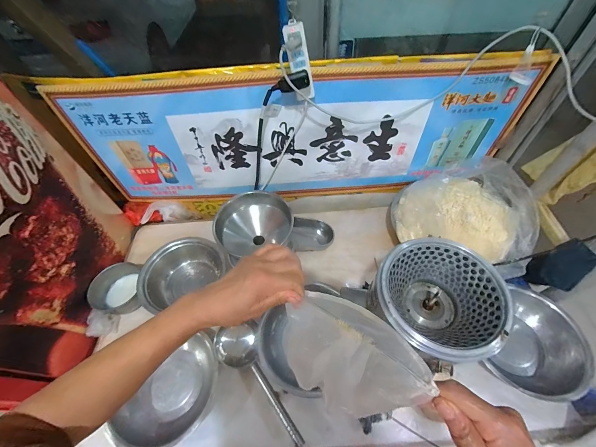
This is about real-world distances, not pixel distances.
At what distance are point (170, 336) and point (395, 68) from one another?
0.845 meters

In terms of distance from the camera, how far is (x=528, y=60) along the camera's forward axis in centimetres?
74.8

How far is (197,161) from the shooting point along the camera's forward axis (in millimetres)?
978

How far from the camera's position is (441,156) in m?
1.002

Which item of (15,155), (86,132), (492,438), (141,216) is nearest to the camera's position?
(492,438)

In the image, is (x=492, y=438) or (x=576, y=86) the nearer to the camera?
(x=492, y=438)

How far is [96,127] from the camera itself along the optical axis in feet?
2.858

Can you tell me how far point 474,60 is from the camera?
0.741 meters

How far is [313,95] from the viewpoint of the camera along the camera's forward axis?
31.41 inches

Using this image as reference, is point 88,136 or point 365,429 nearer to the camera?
point 365,429

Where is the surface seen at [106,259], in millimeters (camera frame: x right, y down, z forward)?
(-707, 132, 987)

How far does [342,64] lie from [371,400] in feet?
2.678

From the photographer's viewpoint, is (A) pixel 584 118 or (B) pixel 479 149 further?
(B) pixel 479 149

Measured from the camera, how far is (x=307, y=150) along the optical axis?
37.87 inches

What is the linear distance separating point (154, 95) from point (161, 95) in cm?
1.8

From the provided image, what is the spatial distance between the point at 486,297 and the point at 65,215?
45.04 inches

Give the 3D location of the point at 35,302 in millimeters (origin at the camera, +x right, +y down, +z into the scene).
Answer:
(-718, 215, 730)

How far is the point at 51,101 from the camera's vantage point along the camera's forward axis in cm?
82.9

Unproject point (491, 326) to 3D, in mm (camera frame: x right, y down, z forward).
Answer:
(351, 186, 484)

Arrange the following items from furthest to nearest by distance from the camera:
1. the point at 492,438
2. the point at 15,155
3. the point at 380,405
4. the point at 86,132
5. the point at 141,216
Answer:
the point at 141,216
the point at 86,132
the point at 15,155
the point at 380,405
the point at 492,438

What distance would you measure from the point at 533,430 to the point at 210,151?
1289 mm

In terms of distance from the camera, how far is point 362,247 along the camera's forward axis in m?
1.047

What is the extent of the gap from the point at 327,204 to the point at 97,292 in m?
0.921
